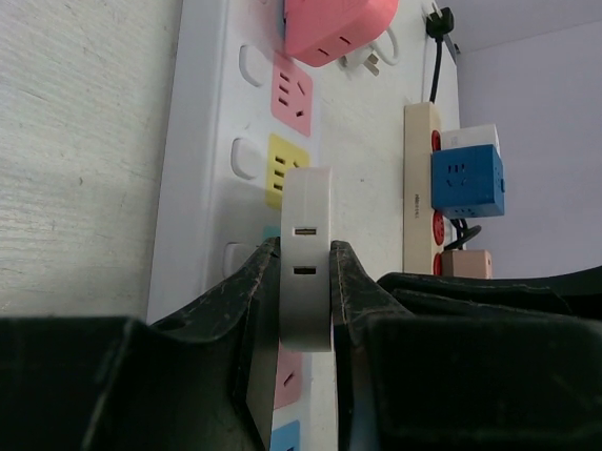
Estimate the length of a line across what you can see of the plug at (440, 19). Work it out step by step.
True span ≈ 4.4 cm
Opposite edges: (432, 37), (447, 7)
Span in pixels = sqrt((447 - 432)^2 + (37 - 7)^2) = 34 px
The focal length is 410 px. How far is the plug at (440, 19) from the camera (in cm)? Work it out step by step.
Depth = focal length * true span / span in pixels = 410 * 4.4 / 34 = 53.1 cm
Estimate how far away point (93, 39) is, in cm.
14.7
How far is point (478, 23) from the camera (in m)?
0.725
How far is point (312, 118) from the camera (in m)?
0.215
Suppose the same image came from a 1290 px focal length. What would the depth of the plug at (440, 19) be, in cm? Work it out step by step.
Depth = focal length * true span / span in pixels = 1290 * 4.4 / 34 = 166.9 cm
